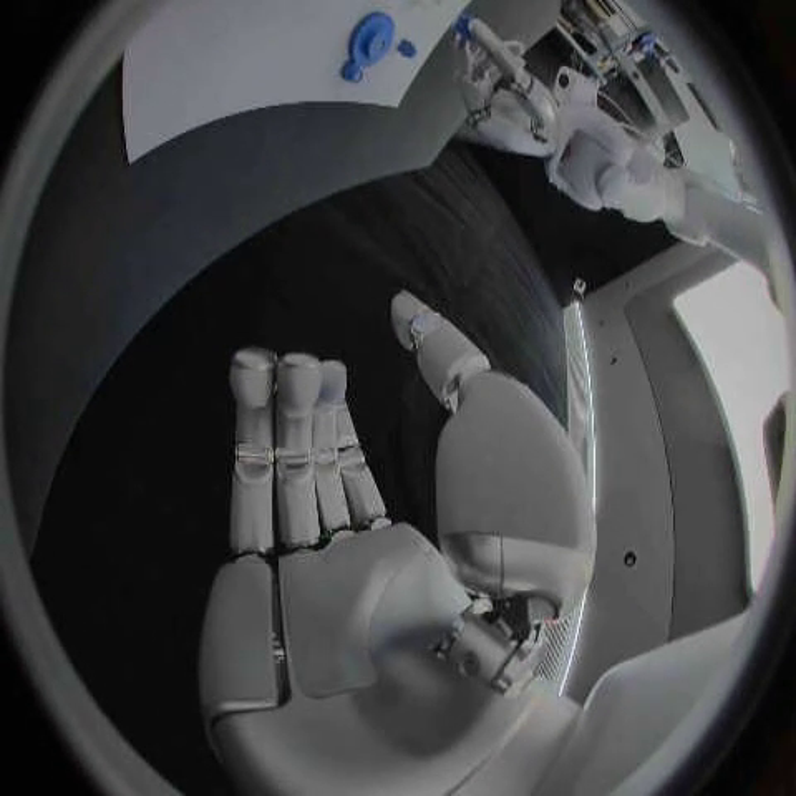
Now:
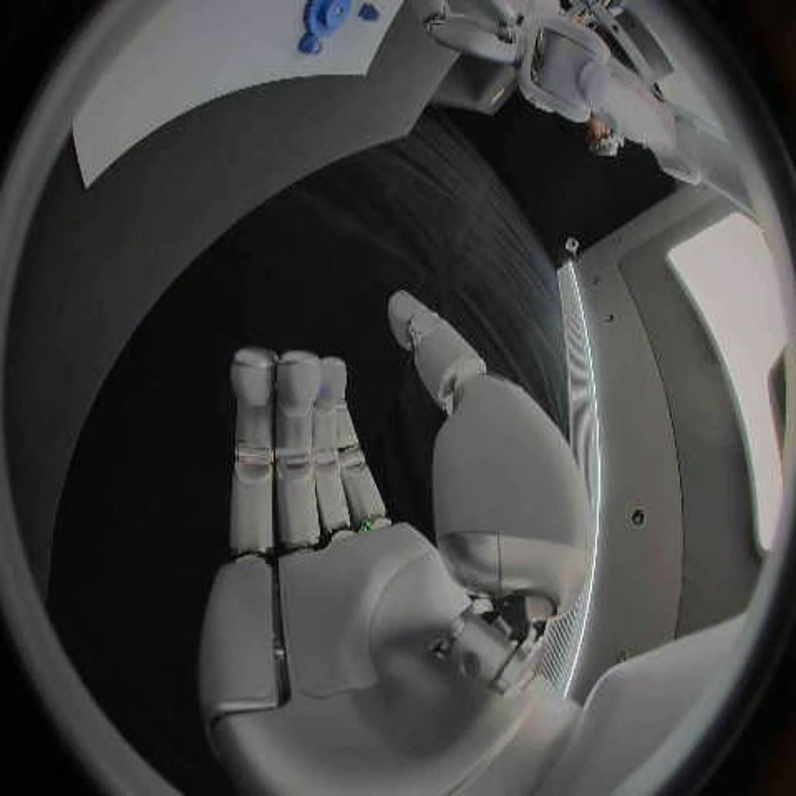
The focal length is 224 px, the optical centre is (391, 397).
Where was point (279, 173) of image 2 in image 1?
[309, 186]
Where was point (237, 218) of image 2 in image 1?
[267, 221]
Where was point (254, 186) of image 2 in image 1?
[285, 195]
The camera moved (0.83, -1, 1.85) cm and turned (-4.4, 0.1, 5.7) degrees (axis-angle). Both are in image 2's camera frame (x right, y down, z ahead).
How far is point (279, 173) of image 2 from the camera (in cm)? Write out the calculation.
Same point in image 1: (309, 186)
Lens distortion: too large to triangulate
Estimated depth ≈ 25.8 cm
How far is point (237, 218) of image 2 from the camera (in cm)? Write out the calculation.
Same point in image 1: (267, 221)
Lens distortion: too large to triangulate
Estimated depth ≈ 24.4 cm
